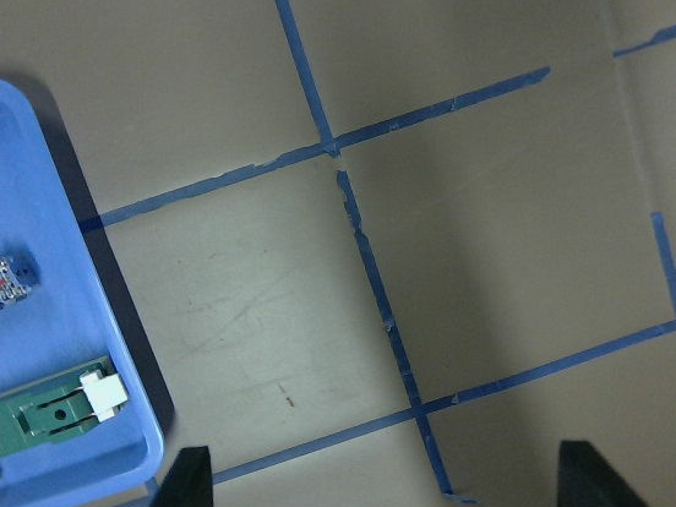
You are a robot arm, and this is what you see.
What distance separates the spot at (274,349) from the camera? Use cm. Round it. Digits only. 47
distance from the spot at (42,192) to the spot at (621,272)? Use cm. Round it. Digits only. 47
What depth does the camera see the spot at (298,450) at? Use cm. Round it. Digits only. 48
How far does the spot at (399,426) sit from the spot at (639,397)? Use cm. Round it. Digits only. 21
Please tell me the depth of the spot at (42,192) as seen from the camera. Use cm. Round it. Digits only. 44
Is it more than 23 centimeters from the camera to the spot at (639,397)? yes
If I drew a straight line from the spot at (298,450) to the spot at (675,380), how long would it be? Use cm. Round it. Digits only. 33
